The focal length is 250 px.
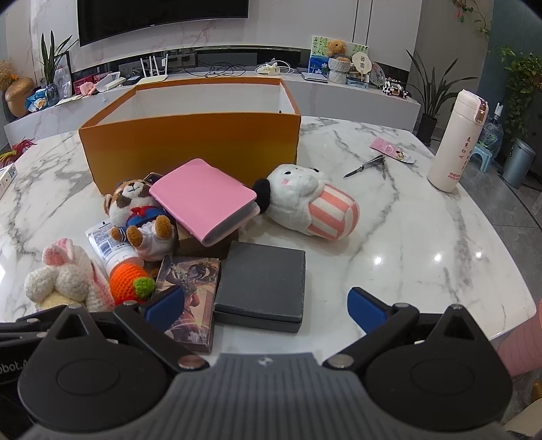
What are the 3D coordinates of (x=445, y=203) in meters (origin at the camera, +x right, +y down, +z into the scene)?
(0.334, -0.047, 0.389)

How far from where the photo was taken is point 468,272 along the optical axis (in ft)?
0.91

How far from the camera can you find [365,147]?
50.6 cm

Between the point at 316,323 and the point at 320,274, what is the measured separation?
0.06 meters

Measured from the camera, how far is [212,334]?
0.698 feet

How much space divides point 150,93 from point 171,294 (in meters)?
0.48

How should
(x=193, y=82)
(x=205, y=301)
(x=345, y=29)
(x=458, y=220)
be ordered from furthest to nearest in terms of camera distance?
(x=345, y=29), (x=193, y=82), (x=458, y=220), (x=205, y=301)

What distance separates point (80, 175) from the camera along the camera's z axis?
1.227 feet

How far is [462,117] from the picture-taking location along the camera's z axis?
318mm

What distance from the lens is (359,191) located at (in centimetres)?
38.9

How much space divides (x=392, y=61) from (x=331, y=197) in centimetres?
179.3

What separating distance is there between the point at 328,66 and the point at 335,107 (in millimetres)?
290

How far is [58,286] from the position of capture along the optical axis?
16.6 centimetres

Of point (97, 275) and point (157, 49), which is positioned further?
point (157, 49)

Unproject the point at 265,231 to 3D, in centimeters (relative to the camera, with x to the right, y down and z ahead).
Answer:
(-0.2, 0.3, 31.5)

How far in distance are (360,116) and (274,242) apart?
149.9 centimetres

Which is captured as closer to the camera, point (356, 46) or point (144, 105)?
point (144, 105)

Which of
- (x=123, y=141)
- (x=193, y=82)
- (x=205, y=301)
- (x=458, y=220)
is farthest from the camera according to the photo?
(x=193, y=82)

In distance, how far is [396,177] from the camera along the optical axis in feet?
1.41

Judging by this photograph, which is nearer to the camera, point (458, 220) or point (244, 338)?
point (244, 338)

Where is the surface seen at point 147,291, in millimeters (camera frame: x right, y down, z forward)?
(-108, 57, 207)

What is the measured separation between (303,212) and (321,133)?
337 mm

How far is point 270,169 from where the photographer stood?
0.35 metres
